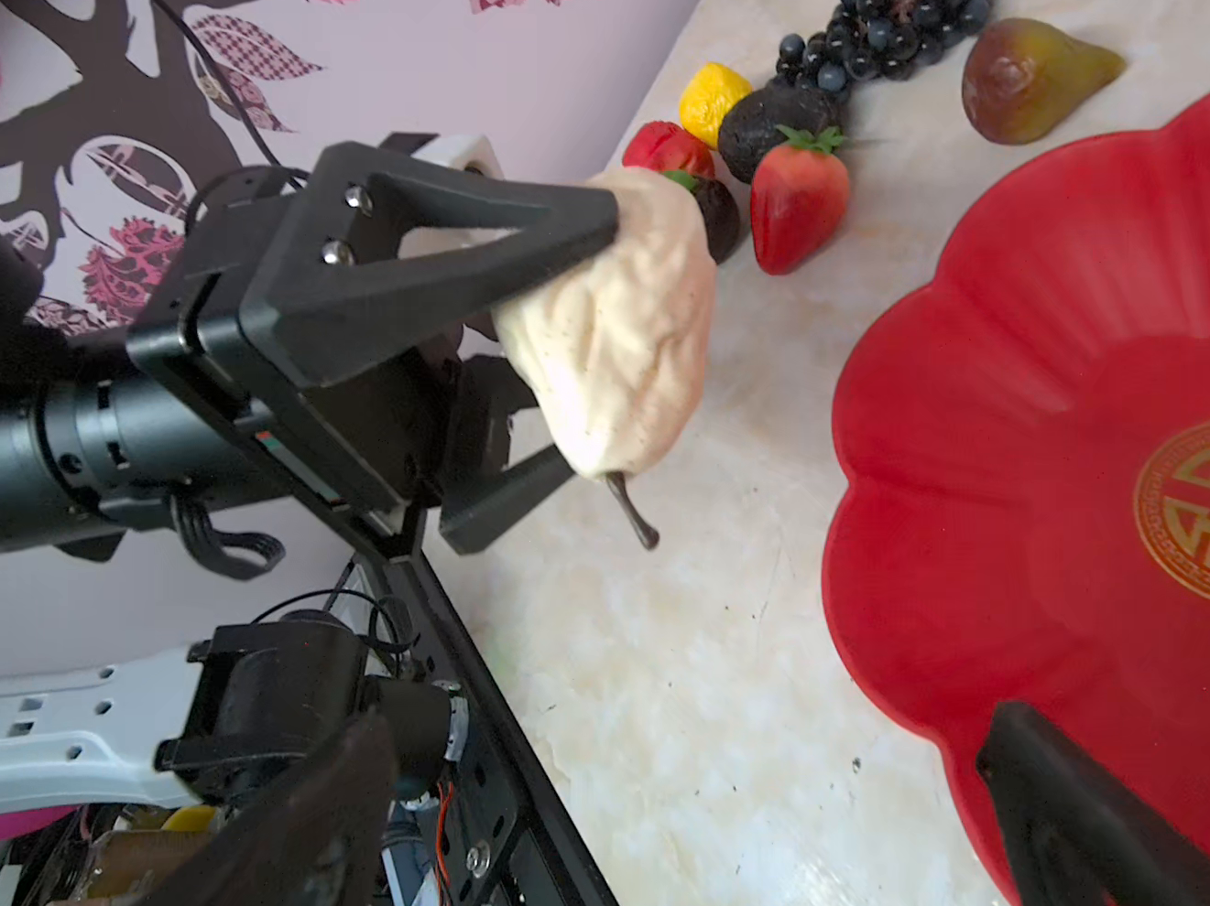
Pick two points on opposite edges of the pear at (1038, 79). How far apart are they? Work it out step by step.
Actual size ≈ 5.4 cm
Edge pixels: (993, 23), (1067, 115)
Size in pixels = √((1067 − 993)² + (115 − 23)²) = 118 px
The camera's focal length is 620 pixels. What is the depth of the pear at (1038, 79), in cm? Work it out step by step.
Distance from the camera = focal length × actual size / size in pixels = 620 × 5.4 / 118 = 28.4 cm
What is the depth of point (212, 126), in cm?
51.2
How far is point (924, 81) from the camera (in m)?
0.38
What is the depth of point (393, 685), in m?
0.38
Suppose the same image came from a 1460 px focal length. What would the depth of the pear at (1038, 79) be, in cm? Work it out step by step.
Distance from the camera = focal length × actual size / size in pixels = 1460 × 5.4 / 118 = 66.8 cm
